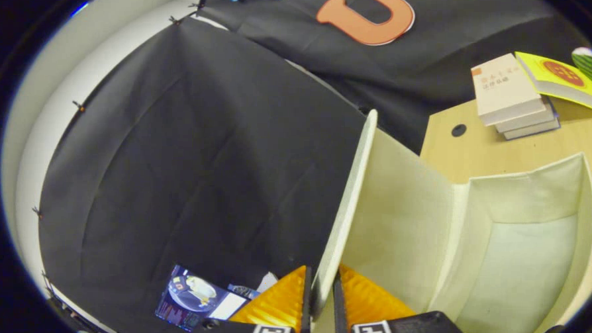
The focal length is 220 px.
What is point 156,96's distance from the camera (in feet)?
2.610

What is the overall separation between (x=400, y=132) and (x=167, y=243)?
3.984 ft

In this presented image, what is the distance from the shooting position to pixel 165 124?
0.796 metres

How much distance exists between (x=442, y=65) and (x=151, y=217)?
1.280 m

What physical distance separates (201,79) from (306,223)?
2.842 feet

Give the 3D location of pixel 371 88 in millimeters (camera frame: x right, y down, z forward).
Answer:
(320, -404, 864)

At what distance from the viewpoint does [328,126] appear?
0.905 metres

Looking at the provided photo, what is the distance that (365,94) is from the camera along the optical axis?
91.2cm

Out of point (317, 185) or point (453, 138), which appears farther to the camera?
point (317, 185)

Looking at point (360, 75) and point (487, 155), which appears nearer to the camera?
point (487, 155)

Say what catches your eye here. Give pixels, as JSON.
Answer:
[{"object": "storage box", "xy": [515, 255]}]

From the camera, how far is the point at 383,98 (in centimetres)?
87.7

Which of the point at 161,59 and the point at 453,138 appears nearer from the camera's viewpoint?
the point at 453,138

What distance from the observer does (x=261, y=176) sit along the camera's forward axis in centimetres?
86.5

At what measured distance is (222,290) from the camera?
0.559 meters

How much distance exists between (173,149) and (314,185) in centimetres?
61.6

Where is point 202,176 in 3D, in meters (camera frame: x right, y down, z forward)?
(-0.377, 0.039, 0.815)

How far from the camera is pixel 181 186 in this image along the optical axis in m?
0.787
